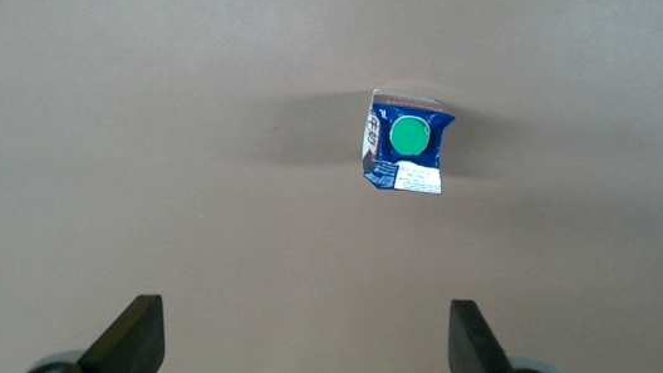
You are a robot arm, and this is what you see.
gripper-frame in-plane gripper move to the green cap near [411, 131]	Right 3 inches, up 2 inches
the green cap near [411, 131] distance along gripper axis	10 inches
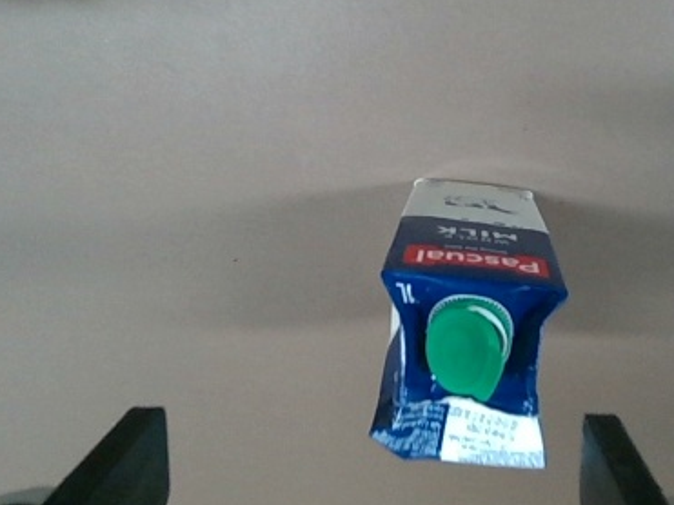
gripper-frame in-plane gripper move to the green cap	Right 1 inch, up 0 inches
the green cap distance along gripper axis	3 inches
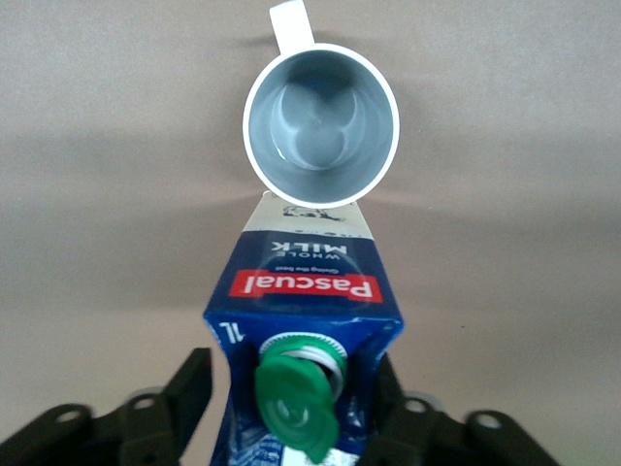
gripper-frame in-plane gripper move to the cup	Right 1 inch, up 6 inches
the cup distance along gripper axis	5 inches
